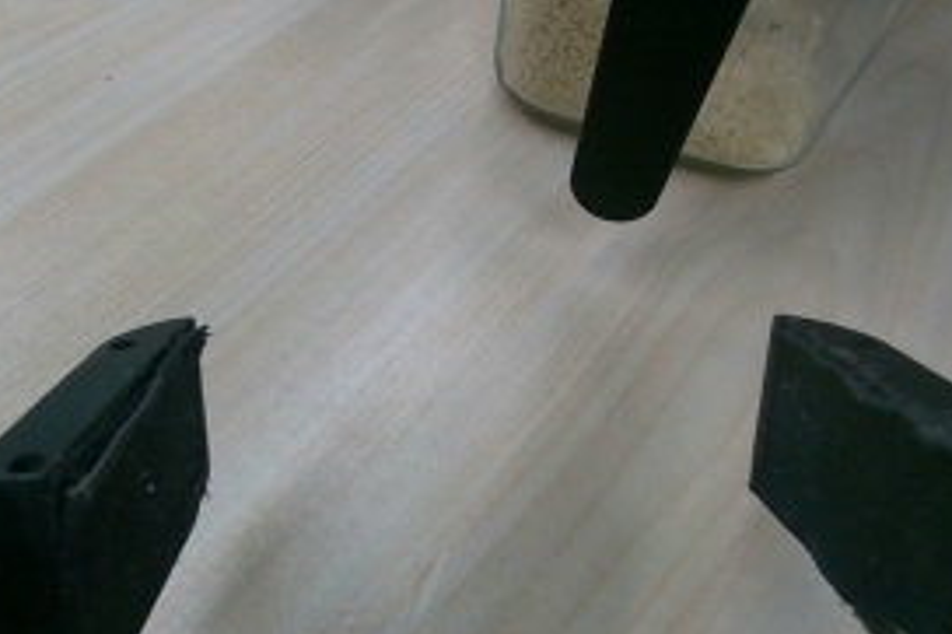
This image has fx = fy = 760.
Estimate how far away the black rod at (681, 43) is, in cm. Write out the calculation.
Real span ~ 1.7 cm
Opposite edges: (609, 11), (721, 61)
Span in pixels = sqrt((721 - 609)**2 + (61 - 11)**2) = 123 px
Distance = focal length * real span / span in pixels = 760 * 1.7 / 123 = 10.5 cm
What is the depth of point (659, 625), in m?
0.114
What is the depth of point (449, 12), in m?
0.193
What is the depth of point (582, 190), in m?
0.130
